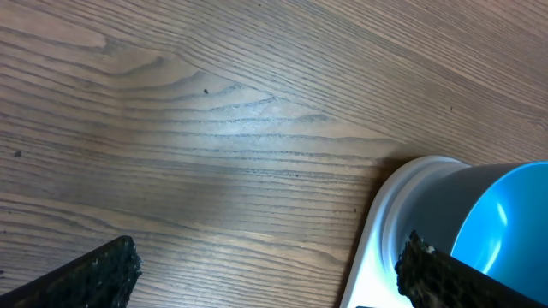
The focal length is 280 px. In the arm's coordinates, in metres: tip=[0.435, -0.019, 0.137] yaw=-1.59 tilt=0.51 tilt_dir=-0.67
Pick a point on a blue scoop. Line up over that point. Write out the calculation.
Blue scoop: at (501, 243)
Going straight down, the gripper lands at: (217, 185)
Error right in the image ≈ 0.271 m
Error up in the image ≈ -0.062 m
Image right, in the arm's axes = (cos(yaw), sin(yaw)) = (cos(-1.59), sin(-1.59)) = (-0.019, -1.000)
Image up, in the arm's axes = (-sin(yaw), cos(yaw)) = (1.000, -0.019)
Move = error right × image right + error up × image up = 0.271 × (-0.019, -1.000) + (-0.062) × (1.000, -0.019) = (-0.067, -0.270) m
Target = tip + move = (0.435, -0.019) + (-0.067, -0.270) = (0.368, -0.289) m
Distance to move = √((-0.067)² + (-0.270)²) = 0.278 m
Already lined up (within 0.02 m)? 0.278 ≥ 0.02, so no
